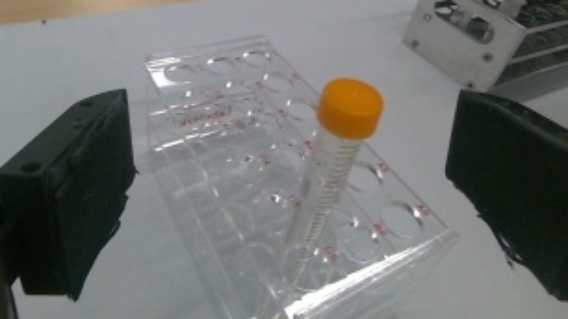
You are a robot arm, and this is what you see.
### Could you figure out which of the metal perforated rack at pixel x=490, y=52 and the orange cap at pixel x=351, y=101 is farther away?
the metal perforated rack

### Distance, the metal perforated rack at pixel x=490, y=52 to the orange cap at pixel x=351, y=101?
around 27.0 cm

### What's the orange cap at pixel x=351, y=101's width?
around 1.8 cm

